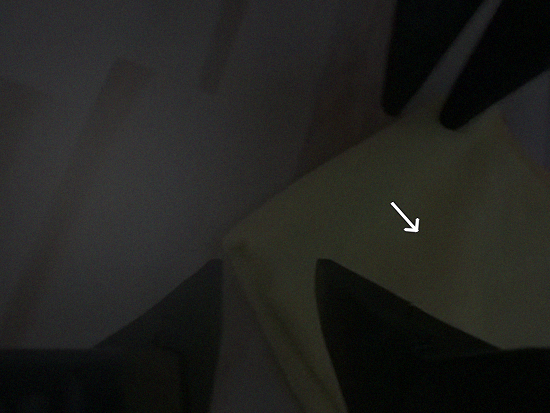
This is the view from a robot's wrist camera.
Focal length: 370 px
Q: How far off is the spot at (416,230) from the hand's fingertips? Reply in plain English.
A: The spot at (416,230) is 3.6 inches away.
